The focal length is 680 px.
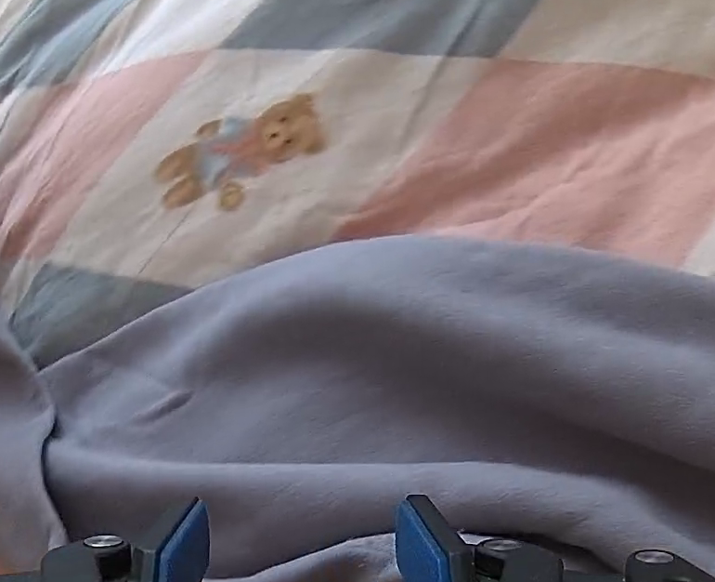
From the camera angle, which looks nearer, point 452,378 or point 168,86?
point 452,378

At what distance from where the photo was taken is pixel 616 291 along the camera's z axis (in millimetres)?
197

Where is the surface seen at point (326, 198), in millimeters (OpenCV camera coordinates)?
(-13, -38, 288)

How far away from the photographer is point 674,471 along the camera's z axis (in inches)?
6.66

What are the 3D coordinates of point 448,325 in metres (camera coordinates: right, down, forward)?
(0.028, 0.010, 0.214)

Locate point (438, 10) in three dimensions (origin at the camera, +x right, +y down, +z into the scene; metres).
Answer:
(0.038, -0.127, 0.298)

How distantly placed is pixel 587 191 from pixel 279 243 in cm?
12.6

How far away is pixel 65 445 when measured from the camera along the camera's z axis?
0.857 ft

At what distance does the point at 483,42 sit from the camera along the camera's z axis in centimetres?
28.6

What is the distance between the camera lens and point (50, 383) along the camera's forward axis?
1.010 feet

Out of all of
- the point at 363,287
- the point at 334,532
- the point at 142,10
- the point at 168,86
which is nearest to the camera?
the point at 334,532

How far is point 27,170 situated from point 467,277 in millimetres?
288

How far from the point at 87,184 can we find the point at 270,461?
19.2 centimetres

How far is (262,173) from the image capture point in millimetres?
300

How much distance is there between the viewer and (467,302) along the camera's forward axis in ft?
0.706

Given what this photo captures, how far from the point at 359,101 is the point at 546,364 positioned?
0.153m

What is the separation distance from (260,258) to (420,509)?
177mm

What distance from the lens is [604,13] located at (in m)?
0.268

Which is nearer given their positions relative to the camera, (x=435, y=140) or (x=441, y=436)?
(x=441, y=436)

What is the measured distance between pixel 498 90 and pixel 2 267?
0.914 feet

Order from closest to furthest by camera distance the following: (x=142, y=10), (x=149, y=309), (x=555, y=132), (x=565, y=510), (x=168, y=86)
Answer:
(x=565, y=510)
(x=555, y=132)
(x=149, y=309)
(x=168, y=86)
(x=142, y=10)

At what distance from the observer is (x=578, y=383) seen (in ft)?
0.625

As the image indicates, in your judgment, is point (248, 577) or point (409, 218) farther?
point (409, 218)
